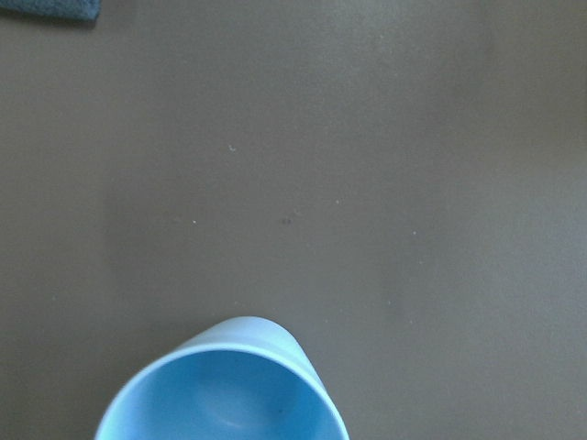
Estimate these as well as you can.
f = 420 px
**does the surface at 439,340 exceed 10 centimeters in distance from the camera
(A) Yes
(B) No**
(A) Yes

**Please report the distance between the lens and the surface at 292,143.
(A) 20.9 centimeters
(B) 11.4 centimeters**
(A) 20.9 centimeters

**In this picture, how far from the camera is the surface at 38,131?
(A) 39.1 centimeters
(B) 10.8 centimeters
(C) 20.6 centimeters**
(C) 20.6 centimeters

